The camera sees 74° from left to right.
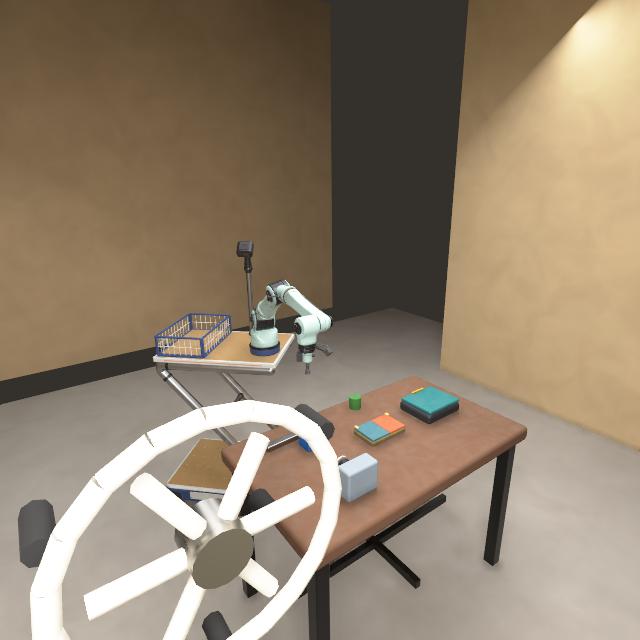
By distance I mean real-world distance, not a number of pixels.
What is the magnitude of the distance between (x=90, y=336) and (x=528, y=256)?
4455 mm

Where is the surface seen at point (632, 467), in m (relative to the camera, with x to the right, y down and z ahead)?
(2.112, 0.997, 2.875)

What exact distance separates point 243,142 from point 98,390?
10.702 ft

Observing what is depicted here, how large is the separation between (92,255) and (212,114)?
208.0 cm

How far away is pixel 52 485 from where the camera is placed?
9.172 ft

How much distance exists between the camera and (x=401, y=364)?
4536 millimetres

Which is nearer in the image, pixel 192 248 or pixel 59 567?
pixel 59 567

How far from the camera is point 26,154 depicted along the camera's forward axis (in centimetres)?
398.9

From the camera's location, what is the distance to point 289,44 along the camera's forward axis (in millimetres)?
5206

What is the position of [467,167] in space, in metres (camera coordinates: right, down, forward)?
(1.286, -1.330, 3.710)

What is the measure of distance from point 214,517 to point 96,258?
14.843 feet

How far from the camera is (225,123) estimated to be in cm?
498.8

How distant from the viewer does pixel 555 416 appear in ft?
11.474

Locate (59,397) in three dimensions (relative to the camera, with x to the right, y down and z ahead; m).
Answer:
(-2.421, 0.720, 3.953)

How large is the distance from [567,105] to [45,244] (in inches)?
185.53

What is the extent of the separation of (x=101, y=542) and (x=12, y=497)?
82.8 cm

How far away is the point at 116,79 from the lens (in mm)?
4258

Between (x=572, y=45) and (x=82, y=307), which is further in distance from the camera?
(x=82, y=307)

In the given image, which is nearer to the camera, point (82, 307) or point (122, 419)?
point (122, 419)

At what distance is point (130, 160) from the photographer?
4.506 m

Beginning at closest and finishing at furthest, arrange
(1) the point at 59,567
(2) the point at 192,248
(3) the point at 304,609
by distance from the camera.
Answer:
(1) the point at 59,567 → (3) the point at 304,609 → (2) the point at 192,248

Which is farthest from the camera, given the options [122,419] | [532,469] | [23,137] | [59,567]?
[23,137]

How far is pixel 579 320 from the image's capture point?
10.491ft
